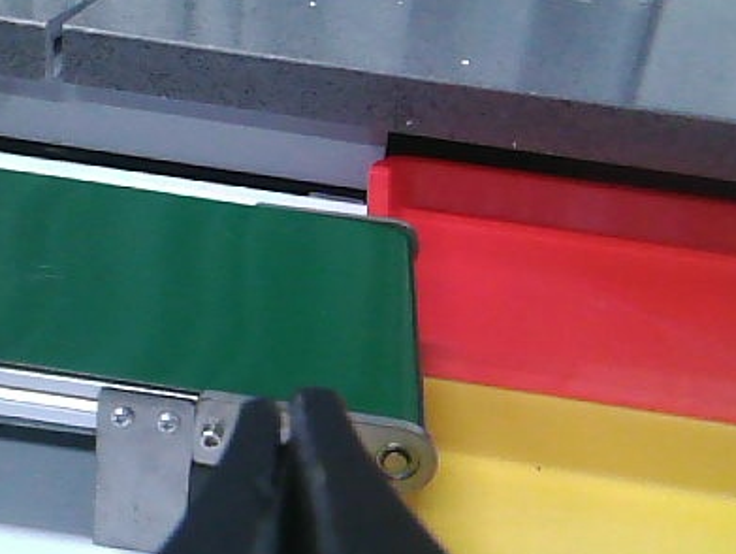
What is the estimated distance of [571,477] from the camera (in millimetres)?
412

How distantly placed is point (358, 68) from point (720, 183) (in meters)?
0.243

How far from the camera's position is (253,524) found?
84mm

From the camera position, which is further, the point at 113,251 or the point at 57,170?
the point at 57,170

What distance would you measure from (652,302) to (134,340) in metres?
0.340

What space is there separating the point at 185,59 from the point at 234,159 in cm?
7.9

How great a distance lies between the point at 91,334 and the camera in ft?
1.069

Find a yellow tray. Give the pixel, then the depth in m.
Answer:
[663,539], 0.387 m

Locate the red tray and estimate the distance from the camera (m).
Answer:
[625,302], 0.557 m

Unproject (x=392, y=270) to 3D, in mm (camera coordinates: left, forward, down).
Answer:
(-10, 405, -3)

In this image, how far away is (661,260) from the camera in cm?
61.5

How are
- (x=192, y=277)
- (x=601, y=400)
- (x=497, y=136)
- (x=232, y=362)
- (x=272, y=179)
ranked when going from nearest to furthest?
(x=232, y=362)
(x=192, y=277)
(x=601, y=400)
(x=497, y=136)
(x=272, y=179)

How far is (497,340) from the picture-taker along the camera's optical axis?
0.499 meters

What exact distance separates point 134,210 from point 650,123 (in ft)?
1.085

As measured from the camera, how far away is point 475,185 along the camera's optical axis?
61.2cm

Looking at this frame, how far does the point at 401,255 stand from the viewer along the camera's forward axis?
42.0cm

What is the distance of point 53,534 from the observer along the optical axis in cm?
33.5

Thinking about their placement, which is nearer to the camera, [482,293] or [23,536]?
[23,536]

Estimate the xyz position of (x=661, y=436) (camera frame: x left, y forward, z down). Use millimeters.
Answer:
(-122, 411, 66)
